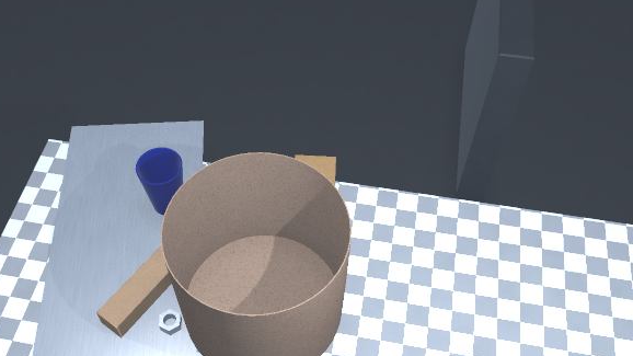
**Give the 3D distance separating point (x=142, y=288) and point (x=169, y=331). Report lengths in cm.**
7.8

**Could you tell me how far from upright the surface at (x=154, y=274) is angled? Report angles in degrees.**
90

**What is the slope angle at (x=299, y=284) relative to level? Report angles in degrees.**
0

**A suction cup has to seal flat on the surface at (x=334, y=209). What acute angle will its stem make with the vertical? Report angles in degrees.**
90

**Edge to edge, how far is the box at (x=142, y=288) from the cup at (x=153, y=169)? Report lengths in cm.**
7.7

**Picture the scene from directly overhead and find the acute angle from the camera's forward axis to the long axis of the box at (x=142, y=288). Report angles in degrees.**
34

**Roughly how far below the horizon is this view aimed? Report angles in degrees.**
54

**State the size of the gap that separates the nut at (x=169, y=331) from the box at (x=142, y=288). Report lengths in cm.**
2.8

